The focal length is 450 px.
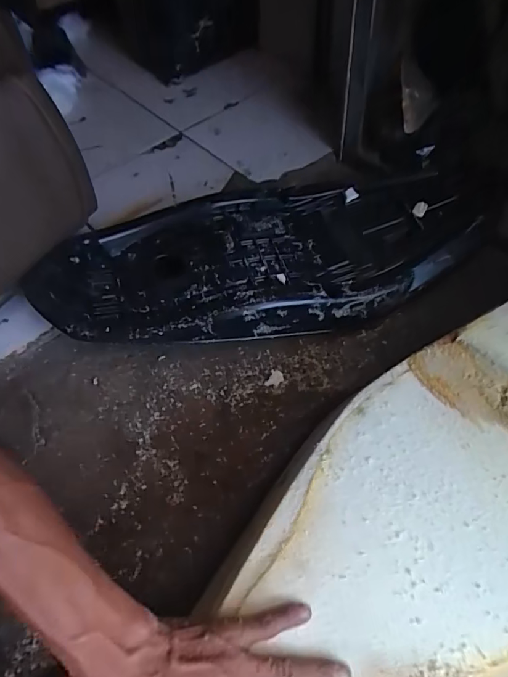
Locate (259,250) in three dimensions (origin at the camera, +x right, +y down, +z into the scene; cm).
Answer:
(0.9, -13.1, 67.2)

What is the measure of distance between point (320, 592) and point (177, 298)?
40.6cm

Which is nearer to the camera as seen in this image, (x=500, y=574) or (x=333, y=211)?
(x=500, y=574)

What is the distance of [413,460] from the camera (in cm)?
46.9

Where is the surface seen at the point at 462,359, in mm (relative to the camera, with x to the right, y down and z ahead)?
(235, 24, 510)

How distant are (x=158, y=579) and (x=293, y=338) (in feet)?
1.182

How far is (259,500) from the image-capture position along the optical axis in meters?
0.543

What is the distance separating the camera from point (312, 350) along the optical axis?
66.7 centimetres

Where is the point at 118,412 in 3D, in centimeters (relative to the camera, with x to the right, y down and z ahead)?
(-19.0, 10.4, 63.1)

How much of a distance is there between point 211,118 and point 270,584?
3.191 feet

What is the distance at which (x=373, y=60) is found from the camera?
2.621 feet

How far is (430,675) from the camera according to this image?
14.33 inches

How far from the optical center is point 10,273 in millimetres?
597

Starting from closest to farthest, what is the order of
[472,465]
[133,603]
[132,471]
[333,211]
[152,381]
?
[133,603] < [472,465] < [132,471] < [152,381] < [333,211]

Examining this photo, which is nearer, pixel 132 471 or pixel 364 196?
pixel 132 471

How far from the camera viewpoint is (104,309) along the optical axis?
25.68 inches

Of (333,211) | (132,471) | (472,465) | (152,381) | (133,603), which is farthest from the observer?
(333,211)

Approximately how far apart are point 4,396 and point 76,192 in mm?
320

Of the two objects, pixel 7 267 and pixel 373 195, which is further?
pixel 373 195

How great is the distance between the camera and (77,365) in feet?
2.227

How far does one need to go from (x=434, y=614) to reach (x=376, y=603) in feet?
0.164

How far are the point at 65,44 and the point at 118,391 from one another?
35.38 inches

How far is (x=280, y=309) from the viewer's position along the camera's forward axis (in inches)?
24.51
